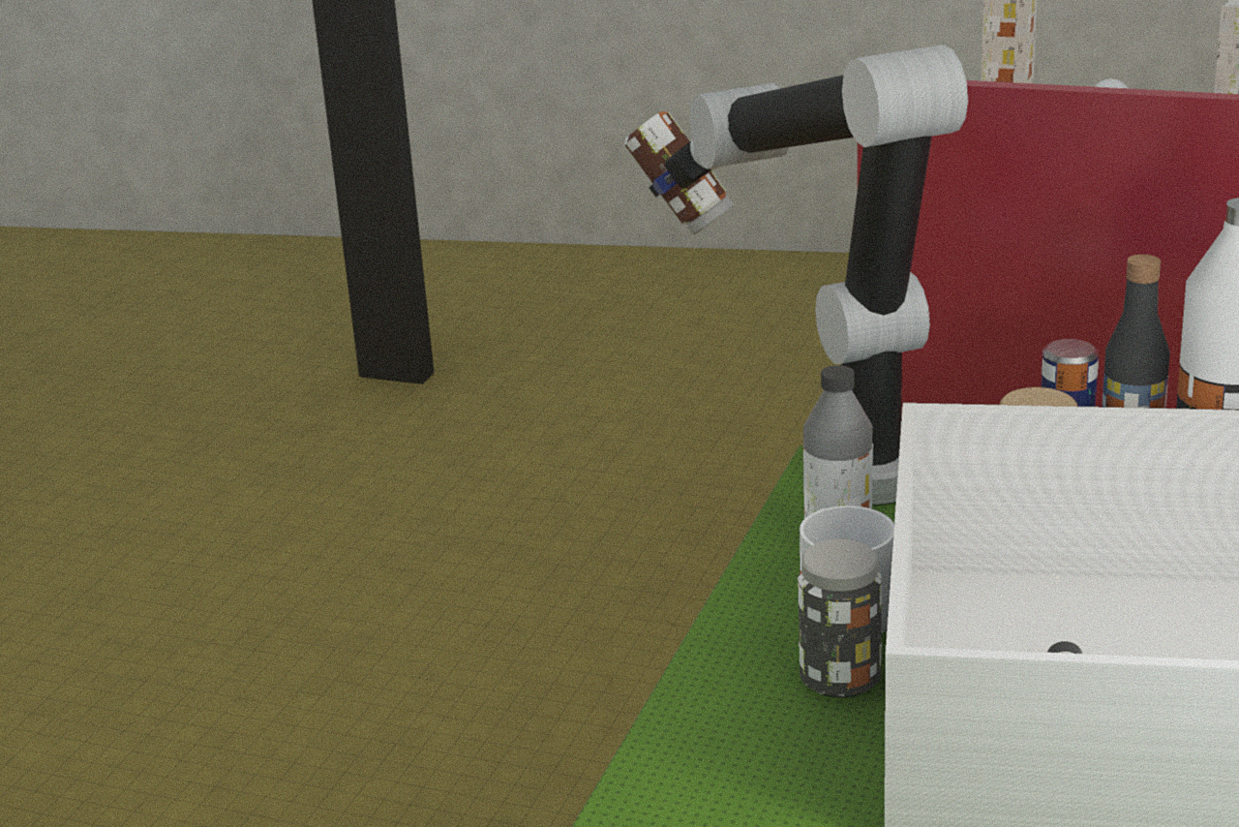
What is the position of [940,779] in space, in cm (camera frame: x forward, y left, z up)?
(142.8, -23.3, -26.6)

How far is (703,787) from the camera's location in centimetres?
153.7

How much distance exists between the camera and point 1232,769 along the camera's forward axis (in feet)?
4.544

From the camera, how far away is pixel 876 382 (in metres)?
1.883

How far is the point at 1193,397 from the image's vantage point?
179.7 cm

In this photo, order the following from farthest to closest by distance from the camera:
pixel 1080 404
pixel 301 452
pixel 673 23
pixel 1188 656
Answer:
pixel 673 23 > pixel 301 452 > pixel 1080 404 > pixel 1188 656

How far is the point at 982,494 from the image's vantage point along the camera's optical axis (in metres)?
1.757

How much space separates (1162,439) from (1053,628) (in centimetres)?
19.0

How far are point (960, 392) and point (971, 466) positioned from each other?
21.51 inches

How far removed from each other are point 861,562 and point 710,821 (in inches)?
9.84

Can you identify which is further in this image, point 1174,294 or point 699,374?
point 699,374

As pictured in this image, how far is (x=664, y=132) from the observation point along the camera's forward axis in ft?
7.655

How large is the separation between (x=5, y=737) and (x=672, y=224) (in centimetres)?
226.1

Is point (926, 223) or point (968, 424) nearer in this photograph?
point (968, 424)

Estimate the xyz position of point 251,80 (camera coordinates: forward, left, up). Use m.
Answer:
(4.913, 0.921, 0.832)

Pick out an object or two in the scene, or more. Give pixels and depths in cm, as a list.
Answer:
- bottle (837,446): 177.2 cm

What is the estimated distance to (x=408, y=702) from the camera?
3.157 m

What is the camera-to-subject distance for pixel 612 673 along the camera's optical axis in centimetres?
319.9
